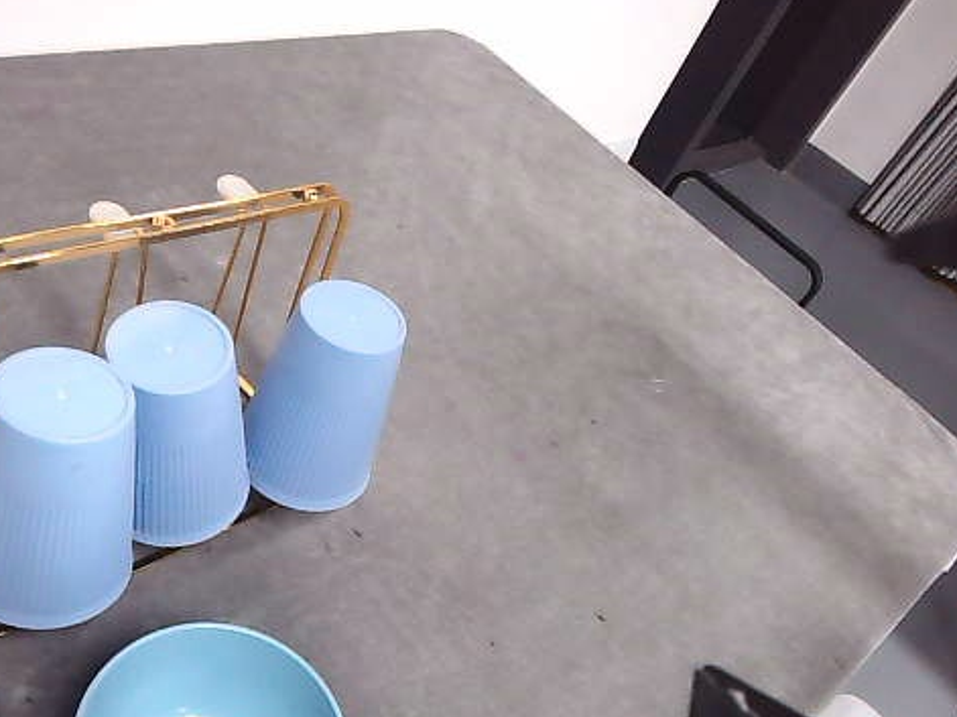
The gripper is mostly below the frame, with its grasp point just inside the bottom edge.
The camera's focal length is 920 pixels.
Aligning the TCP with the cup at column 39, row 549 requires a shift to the left.
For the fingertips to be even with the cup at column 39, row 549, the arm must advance 24.6 cm.
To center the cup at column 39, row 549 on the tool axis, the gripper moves 12.9 cm to the left and 9.2 cm down.
